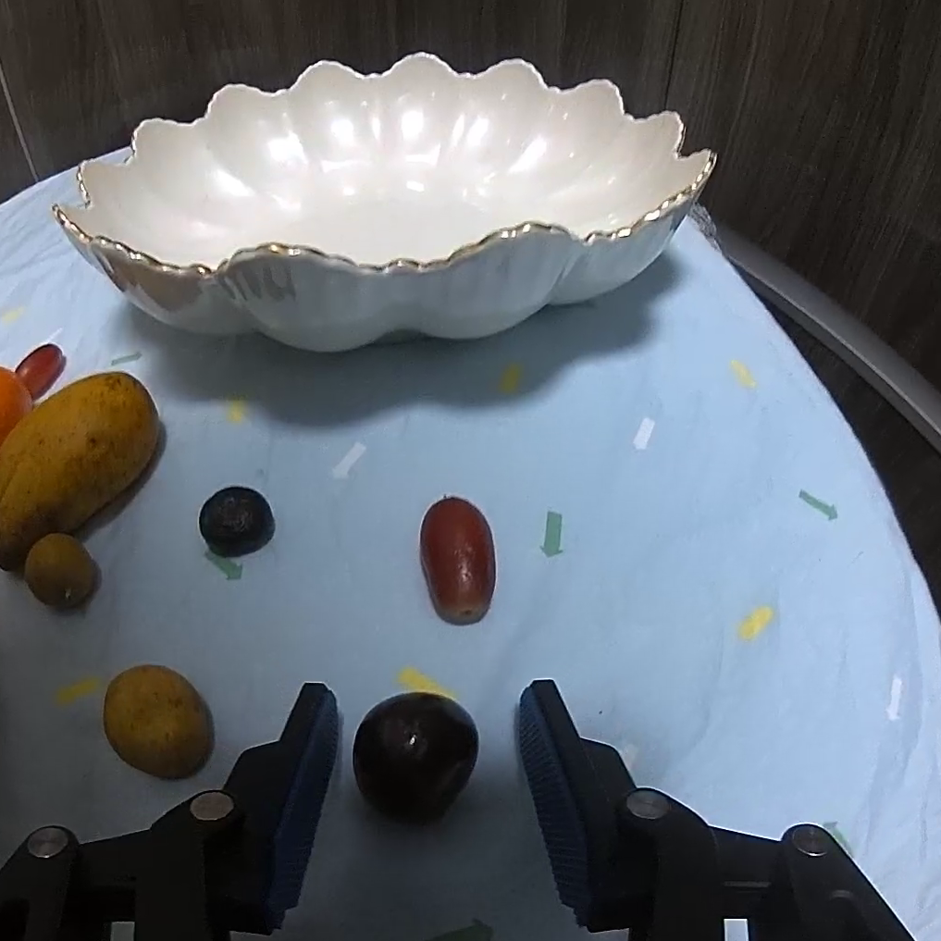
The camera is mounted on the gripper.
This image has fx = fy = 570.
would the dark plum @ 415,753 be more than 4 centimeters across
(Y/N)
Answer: N
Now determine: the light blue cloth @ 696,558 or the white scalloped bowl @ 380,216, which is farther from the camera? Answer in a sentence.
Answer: Measured from the camera, the farther of the light blue cloth @ 696,558 and the white scalloped bowl @ 380,216 is the white scalloped bowl.
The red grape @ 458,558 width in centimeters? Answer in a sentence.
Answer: From the image, the width of the red grape @ 458,558 is estimated at 1.9 centimeters.
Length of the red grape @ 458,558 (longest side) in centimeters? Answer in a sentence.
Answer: The span of the red grape @ 458,558 along its longest direction is 3.4 centimeters.
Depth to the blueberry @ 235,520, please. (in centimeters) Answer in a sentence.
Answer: The distance between the lens and the blueberry @ 235,520 is 15.2 centimeters.
